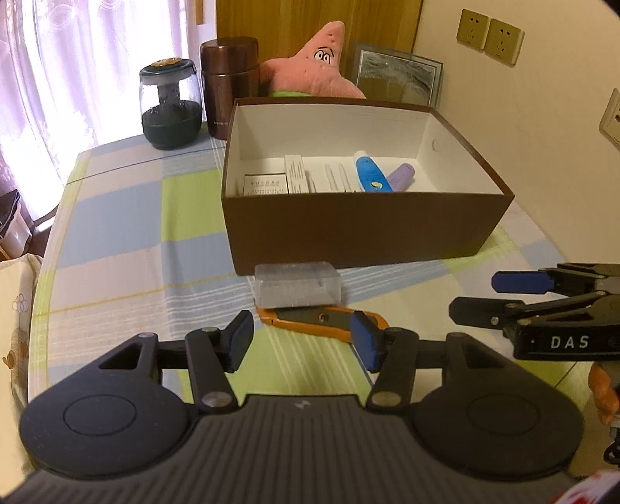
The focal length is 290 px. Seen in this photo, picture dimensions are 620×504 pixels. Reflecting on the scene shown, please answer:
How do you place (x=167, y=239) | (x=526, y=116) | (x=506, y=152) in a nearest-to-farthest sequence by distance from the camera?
(x=167, y=239), (x=526, y=116), (x=506, y=152)

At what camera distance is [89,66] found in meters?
0.86

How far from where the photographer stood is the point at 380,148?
49.5 cm

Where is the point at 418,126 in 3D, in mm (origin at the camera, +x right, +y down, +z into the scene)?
(209, -220, 463)

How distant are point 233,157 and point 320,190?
0.471ft

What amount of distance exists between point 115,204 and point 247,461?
46.1 cm

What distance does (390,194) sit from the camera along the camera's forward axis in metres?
0.26

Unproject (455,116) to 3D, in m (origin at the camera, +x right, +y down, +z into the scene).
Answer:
(0.364, -0.313, 0.572)

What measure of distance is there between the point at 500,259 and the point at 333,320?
0.29 m

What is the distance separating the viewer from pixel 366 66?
0.56 metres

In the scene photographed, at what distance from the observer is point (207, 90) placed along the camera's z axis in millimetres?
452

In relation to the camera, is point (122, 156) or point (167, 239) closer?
point (167, 239)

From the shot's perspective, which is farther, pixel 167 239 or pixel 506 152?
pixel 506 152

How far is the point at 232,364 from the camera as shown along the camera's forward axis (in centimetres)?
10.1

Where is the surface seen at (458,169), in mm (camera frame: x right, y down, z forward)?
(243, -122, 395)

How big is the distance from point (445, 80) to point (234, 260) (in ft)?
2.12

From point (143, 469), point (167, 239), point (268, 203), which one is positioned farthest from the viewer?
point (167, 239)

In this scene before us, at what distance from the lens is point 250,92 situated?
0.48 metres

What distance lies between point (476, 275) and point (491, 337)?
3.73 inches

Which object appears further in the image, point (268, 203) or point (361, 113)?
point (361, 113)

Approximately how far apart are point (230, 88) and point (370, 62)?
0.33m

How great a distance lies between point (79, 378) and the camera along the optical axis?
55mm

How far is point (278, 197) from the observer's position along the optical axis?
24.6 cm
